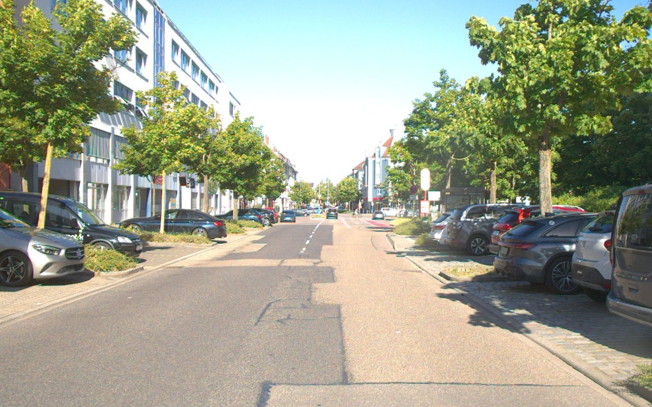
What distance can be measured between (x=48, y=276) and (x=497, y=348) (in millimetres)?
9049

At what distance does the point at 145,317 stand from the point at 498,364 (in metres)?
4.87

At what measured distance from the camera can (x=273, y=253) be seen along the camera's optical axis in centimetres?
2201

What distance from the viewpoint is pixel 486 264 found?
1744 cm

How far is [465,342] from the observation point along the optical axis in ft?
24.9

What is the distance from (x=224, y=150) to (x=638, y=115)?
25.8 m

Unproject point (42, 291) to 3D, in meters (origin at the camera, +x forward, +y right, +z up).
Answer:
(11.91, -5.06, -1.50)

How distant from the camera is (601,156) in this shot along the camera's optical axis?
4362cm

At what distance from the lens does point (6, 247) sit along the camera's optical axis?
12025mm

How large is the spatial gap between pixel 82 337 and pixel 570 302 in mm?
7313

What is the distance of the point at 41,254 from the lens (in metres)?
12.6

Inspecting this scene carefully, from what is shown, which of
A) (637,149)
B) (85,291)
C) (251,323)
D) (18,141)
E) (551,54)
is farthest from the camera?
(637,149)

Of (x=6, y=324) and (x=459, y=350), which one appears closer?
(x=459, y=350)

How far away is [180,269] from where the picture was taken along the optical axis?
16407 mm

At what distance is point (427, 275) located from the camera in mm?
15555

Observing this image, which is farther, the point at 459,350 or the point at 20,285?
the point at 20,285

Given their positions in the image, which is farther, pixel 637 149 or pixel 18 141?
pixel 637 149

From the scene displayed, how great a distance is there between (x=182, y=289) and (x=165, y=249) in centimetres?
1203

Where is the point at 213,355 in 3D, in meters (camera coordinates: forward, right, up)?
(6.78, -1.15, -1.49)

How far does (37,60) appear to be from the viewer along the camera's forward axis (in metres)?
14.6

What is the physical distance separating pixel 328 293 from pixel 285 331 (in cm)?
364

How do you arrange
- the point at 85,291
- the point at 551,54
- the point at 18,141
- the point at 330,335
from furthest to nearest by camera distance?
1. the point at 18,141
2. the point at 551,54
3. the point at 85,291
4. the point at 330,335

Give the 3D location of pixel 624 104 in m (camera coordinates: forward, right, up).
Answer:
(14.86, 6.81, 2.16)
